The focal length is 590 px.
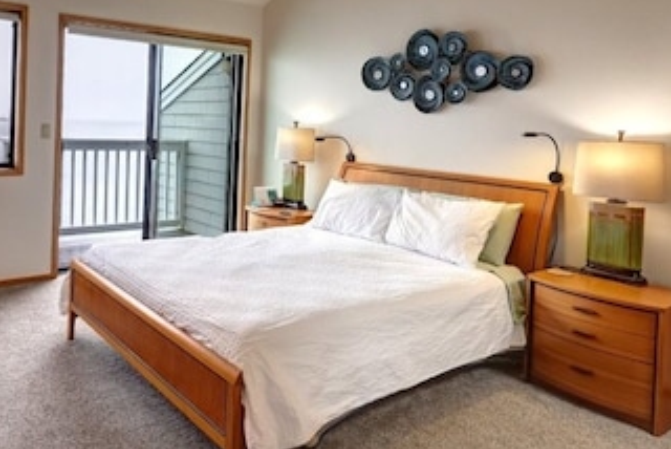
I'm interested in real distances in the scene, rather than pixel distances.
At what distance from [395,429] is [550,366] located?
96cm

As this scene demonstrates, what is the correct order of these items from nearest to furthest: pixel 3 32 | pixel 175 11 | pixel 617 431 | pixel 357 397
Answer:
pixel 357 397 → pixel 617 431 → pixel 3 32 → pixel 175 11

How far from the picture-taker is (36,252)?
406 cm

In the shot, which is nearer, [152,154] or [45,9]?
[45,9]

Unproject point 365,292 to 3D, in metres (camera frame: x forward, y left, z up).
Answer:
(2.70, -0.10, -0.28)

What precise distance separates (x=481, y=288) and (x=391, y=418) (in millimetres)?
772

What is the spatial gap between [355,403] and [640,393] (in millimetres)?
1368

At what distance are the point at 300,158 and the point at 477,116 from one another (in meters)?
1.37

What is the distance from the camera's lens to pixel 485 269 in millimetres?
3429

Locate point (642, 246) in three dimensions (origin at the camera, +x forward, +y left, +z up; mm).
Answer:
(3391, -1472, -73)

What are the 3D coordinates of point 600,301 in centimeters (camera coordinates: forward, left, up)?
(310, -116, -32)

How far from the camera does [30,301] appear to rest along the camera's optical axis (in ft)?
12.2

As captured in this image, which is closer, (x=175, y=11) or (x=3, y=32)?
(x=3, y=32)

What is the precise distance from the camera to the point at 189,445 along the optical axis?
94.6 inches

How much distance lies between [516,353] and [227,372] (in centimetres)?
211

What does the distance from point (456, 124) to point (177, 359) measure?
249cm

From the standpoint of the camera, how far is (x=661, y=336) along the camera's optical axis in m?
2.98

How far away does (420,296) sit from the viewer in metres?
2.81

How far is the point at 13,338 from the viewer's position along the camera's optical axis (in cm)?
312

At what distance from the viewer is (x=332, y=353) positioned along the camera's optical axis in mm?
2344

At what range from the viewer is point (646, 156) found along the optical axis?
3.13 m

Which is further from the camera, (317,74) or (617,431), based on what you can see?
(317,74)

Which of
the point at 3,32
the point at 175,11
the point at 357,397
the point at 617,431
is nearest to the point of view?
the point at 357,397
